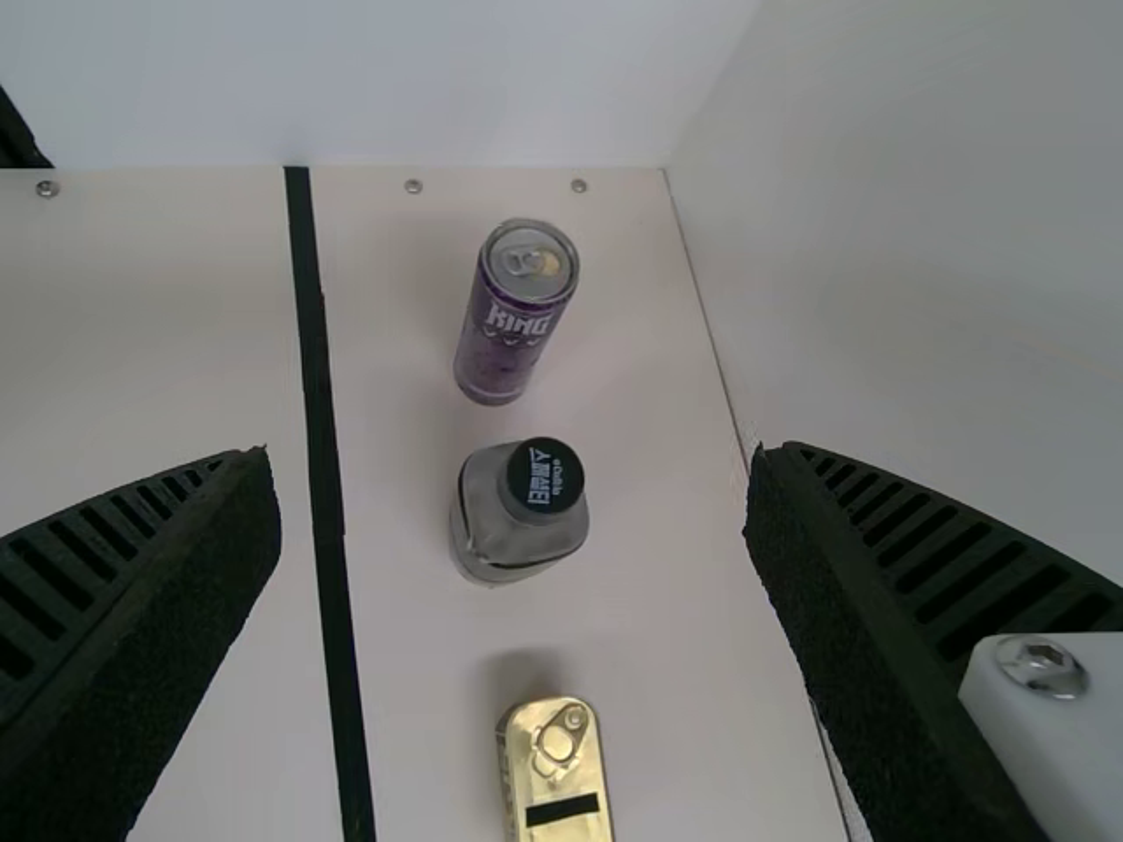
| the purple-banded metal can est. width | 5.2 centimetres. |
